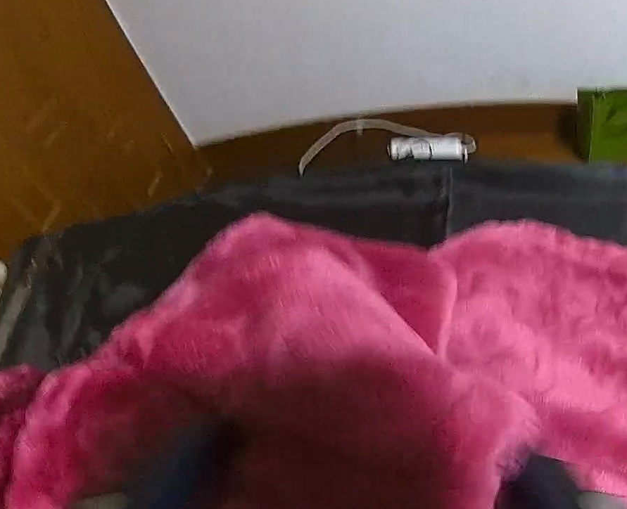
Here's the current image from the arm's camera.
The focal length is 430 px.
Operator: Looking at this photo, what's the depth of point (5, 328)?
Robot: Roughly 40 cm.
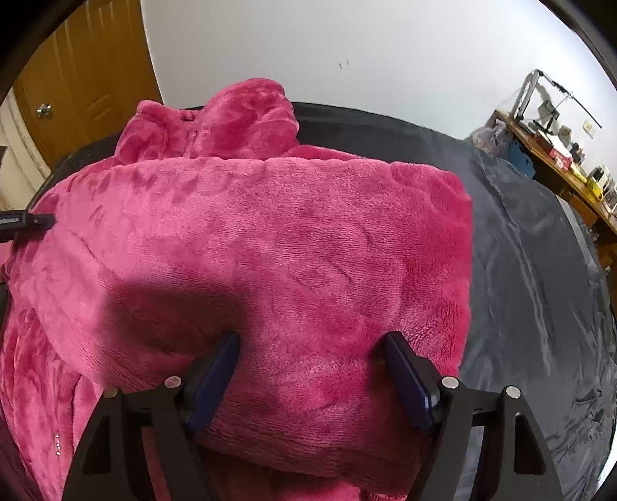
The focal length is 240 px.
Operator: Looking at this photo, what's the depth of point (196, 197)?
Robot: Roughly 12 cm.
